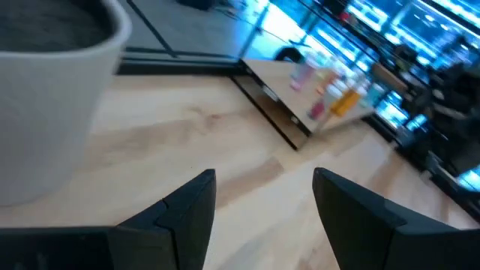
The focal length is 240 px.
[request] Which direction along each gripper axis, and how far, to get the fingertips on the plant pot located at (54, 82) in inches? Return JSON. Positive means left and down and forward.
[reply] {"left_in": 4.0, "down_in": -1.6, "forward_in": 0.8}
